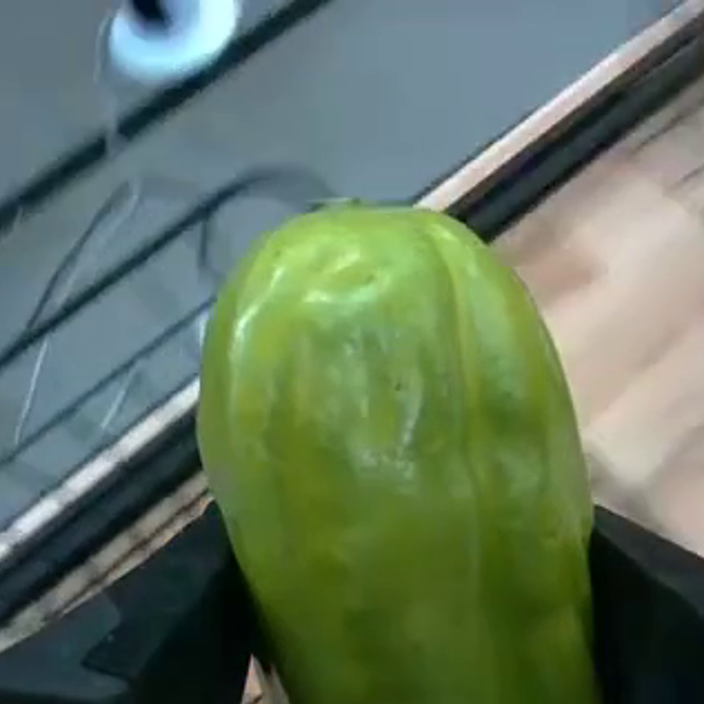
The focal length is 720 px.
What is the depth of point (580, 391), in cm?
31.7
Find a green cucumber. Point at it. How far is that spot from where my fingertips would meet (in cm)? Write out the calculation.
Where the fingertips would meet: at (414, 532), depth ≈ 11.0 cm
Green cucumber: at (398, 489), depth ≈ 8.0 cm
Forward = object depth - fingertip depth = 8.0 - 11.0 = -3.0 cm
Right of the fingertips ≈ -0.5 cm
Down from the fingertips ≈ -1.0 cm
Straight-line distance = sqrt(forward^2 + right^2 + down^2) = sqrt((-3.0)^2 + (-0.5)^2 + (-1.0)^2) = 3.2 cm
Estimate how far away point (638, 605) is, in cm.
8.2
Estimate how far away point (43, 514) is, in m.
0.325
